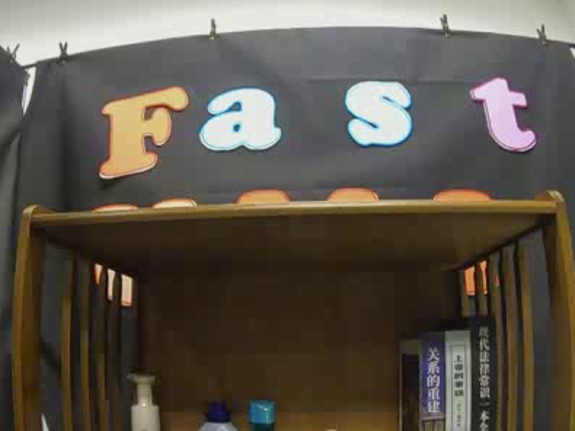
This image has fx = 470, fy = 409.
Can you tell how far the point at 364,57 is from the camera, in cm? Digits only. 124.9
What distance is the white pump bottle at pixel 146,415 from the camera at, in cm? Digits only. 65.5
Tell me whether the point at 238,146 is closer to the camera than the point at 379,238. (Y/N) N
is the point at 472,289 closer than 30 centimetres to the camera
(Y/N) N
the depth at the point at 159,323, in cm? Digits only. 79.0
